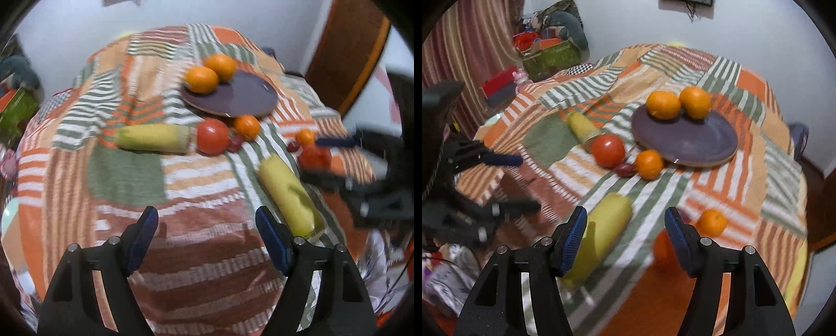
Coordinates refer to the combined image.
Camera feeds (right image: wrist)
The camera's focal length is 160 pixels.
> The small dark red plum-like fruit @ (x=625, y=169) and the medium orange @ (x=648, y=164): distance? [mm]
about 32 mm
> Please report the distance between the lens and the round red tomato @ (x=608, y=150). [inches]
about 8.1 in
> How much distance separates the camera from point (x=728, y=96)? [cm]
about 31.2 cm
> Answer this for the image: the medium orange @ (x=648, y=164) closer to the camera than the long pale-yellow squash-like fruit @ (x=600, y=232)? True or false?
false
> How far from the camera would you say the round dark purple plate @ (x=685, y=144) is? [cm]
about 24.0 cm
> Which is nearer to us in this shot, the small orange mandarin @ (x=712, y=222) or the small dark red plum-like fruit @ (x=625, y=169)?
the small orange mandarin
